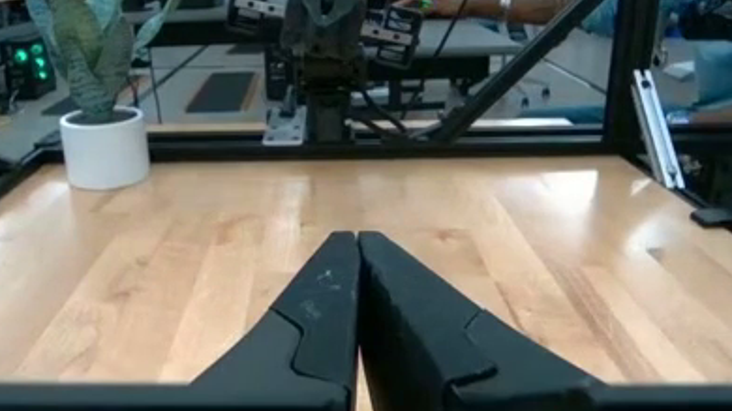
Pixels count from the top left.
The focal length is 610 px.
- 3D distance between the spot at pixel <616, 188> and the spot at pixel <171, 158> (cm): 52.4
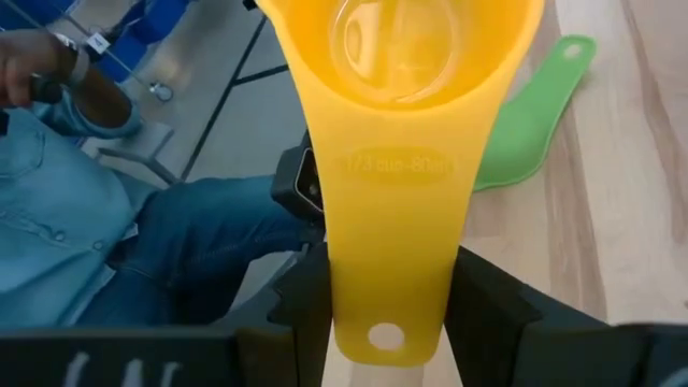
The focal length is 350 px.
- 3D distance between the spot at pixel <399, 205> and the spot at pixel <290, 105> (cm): 192.5
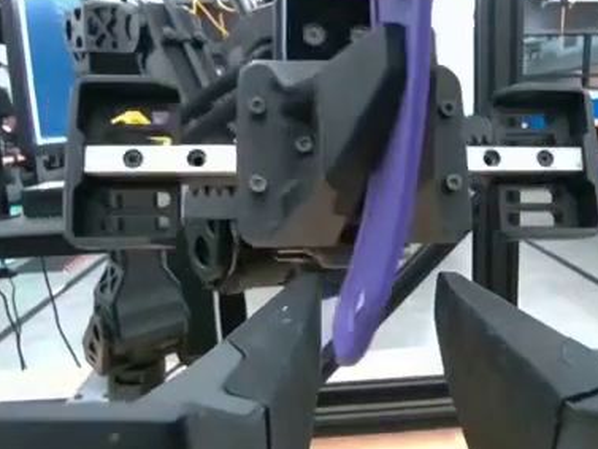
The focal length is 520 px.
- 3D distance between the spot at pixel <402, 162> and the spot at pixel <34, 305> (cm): 366.3
